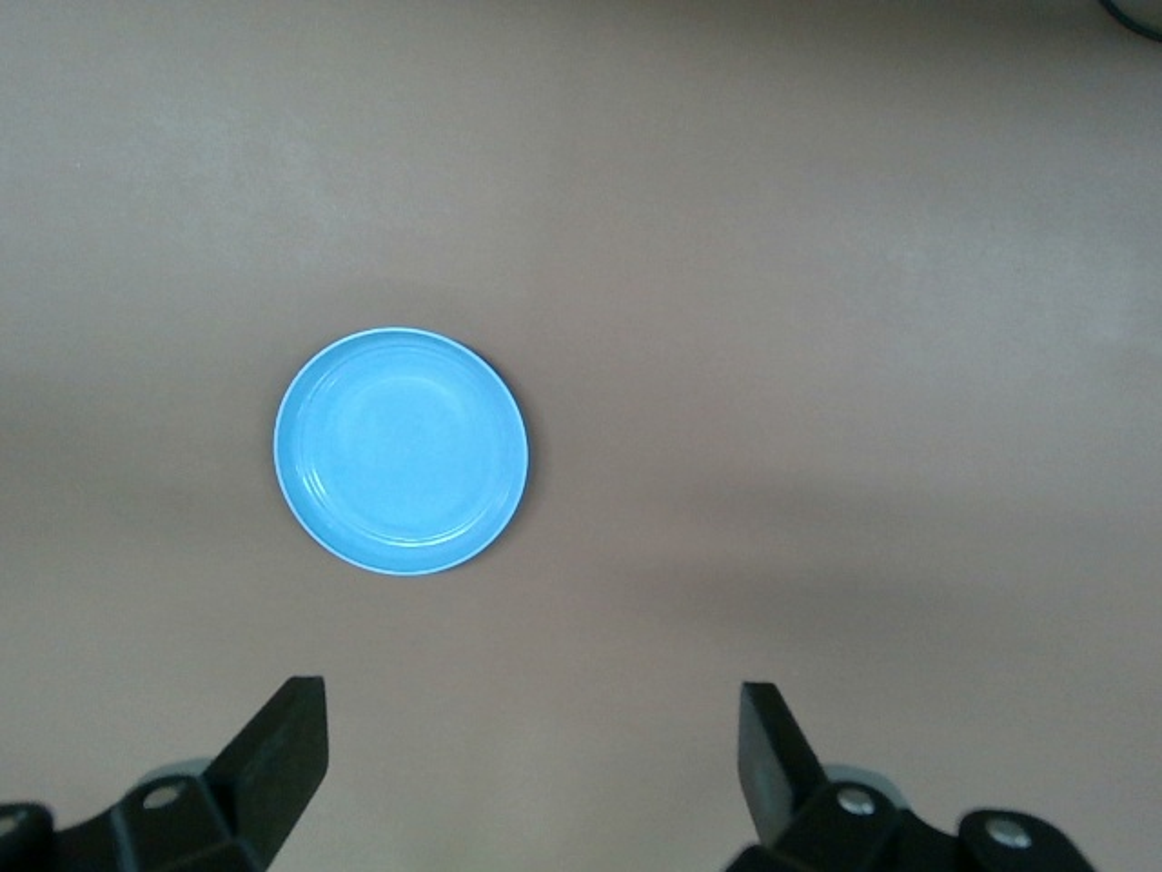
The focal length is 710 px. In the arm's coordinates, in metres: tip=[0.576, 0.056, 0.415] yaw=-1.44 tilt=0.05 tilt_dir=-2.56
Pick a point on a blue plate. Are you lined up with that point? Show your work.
Blue plate: pixel (402, 444)
Going straight down, the gripper lands at: (556, 432)
Error right in the picture ~ -0.124 m
Error up in the picture ~ -0.007 m
Picture right, in the arm's axes = (cos(yaw), sin(yaw)) = (cos(-1.44), sin(-1.44)) = (0.130, -0.991)
Picture up, in the arm's axes = (-sin(yaw), cos(yaw)) = (0.991, 0.130)
Move = error right * picture right + error up * picture up = -0.124 * (0.130, -0.991) + (-0.007) * (0.991, 0.130) = (-0.023, 0.122) m
Goal = tip + move = (0.576, 0.056) + (-0.023, 0.122) = (0.553, 0.178) m
Distance to move = sqrt((-0.023)**2 + 0.122**2) = 0.124 m
Lined up (within 0.02 m)? 0.124 >= 0.02, so no
